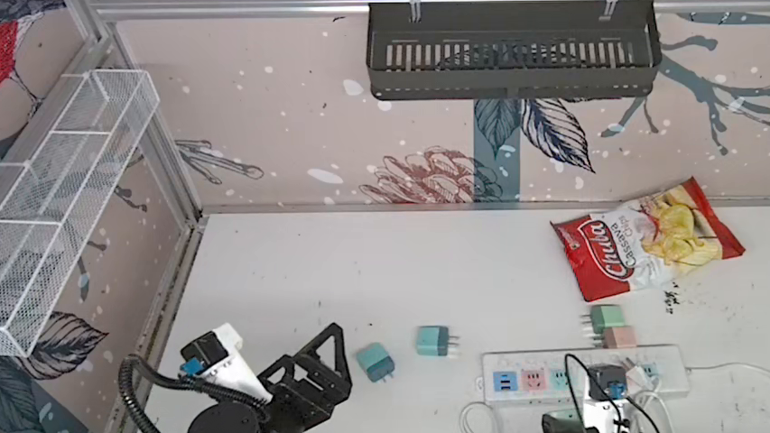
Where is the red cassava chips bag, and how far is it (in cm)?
(652, 239), 110.5 cm
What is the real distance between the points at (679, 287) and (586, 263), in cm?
16.1
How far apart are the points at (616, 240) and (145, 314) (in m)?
0.83
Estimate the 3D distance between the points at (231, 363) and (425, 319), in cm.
46.4
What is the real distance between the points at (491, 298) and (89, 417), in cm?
63.9
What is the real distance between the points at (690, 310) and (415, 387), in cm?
46.8
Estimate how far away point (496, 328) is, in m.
1.06
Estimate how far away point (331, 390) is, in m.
0.66
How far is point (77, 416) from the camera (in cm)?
97.7
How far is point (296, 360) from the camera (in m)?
0.65
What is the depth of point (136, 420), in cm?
50.8
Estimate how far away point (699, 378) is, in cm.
99.7
